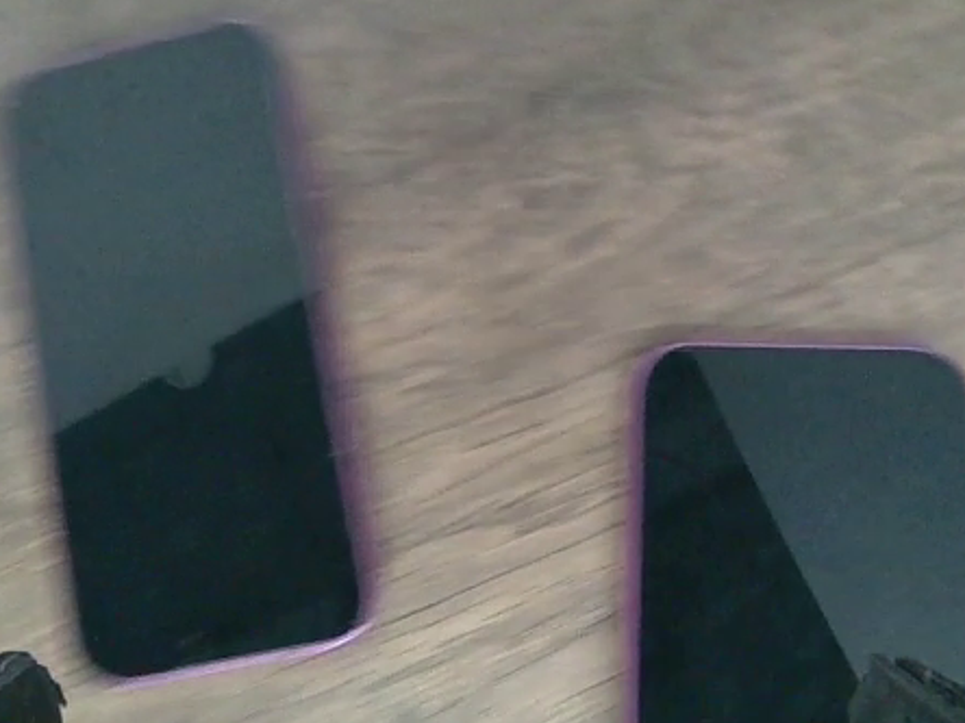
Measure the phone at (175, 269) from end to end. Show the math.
Actual span ≈ 14.8 cm
Endpoints: (141, 46), (237, 662)
Span in the image = √((237 − 141)² + (662 − 46)²) = 623 px
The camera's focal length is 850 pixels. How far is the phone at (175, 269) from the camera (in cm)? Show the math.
Distance = focal length × actual span ÷ span in the image = 850 × 14.8 ÷ 623 = 20.2 cm
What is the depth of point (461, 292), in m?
0.20
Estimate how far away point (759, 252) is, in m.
0.19
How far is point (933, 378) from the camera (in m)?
0.18
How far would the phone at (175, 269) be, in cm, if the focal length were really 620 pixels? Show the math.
Distance = focal length × actual span ÷ span in the image = 620 × 14.8 ÷ 623 = 14.7 cm
